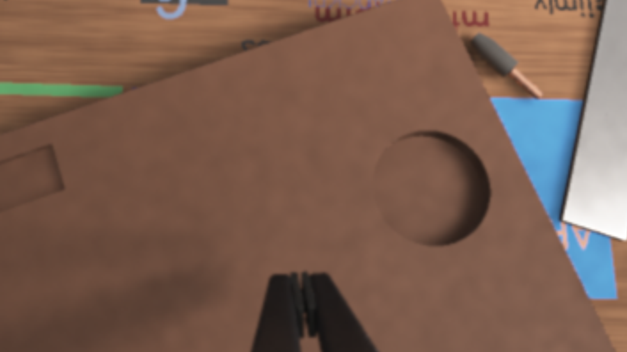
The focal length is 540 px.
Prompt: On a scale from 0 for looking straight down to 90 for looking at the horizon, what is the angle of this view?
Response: 13°

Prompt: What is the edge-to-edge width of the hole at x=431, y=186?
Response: 0.043 m

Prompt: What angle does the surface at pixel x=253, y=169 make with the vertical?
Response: 90°

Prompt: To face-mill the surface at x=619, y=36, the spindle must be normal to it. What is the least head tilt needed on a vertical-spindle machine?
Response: 0°

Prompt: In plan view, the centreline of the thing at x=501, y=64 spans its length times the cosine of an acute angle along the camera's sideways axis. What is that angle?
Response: 46°

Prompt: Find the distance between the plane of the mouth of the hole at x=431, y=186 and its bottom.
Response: 0.008 m

